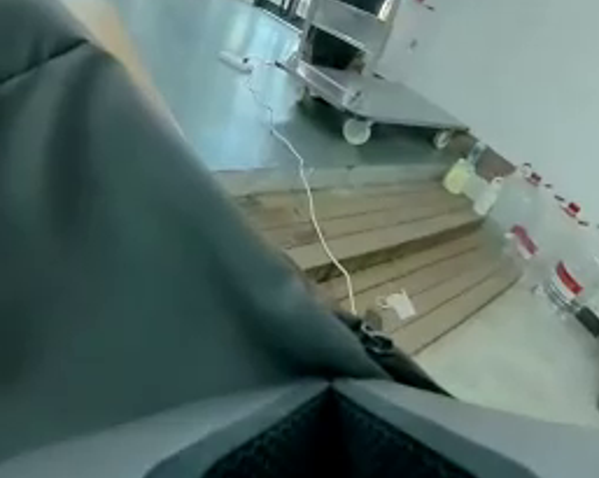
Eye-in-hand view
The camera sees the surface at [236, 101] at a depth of 1.6 m.
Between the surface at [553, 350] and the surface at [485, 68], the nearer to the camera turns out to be the surface at [553, 350].
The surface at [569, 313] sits 1.6 m from the camera.
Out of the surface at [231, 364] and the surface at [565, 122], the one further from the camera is the surface at [565, 122].
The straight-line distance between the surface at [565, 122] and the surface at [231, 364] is 2.1 m.
